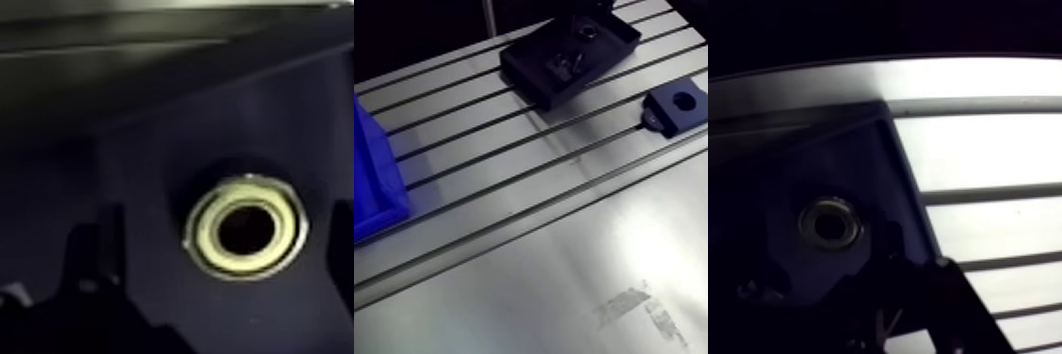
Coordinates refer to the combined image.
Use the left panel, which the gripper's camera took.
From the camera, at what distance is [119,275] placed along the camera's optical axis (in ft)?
0.461

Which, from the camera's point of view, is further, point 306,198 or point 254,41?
point 306,198

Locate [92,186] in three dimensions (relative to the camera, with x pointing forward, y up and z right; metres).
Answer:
(0.186, -0.003, -0.023)

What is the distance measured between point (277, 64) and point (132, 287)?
0.086 m

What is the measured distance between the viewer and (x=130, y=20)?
175 millimetres

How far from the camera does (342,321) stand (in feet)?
0.716

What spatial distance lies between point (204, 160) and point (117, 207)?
30 mm

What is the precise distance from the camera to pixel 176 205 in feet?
0.621

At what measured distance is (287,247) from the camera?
18.4cm

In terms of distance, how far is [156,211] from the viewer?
0.623 ft

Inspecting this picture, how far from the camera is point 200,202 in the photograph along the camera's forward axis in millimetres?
177

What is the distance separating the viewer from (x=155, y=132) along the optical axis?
0.591 ft

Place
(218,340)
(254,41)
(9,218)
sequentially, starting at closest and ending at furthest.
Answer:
(254,41), (9,218), (218,340)

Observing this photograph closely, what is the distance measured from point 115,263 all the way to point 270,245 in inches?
2.16

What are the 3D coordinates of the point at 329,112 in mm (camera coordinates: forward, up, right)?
(180, 17, 42)

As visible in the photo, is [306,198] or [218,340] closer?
[306,198]

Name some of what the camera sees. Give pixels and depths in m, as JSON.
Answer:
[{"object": "bearing", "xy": [248, 225], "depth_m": 0.185}]

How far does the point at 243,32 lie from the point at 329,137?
3.7 cm
